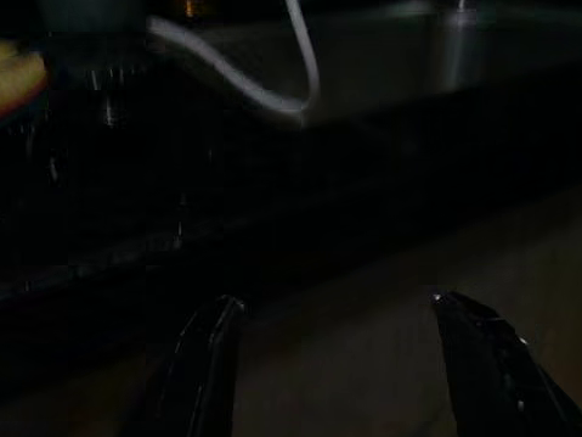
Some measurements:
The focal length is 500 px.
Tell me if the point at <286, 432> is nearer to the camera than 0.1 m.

no

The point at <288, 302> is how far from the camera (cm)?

24.9 cm

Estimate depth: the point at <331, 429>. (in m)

0.326 m

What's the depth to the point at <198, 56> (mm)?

600 mm

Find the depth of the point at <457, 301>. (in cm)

9.6 cm

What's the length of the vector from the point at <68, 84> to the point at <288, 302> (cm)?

22.4 cm

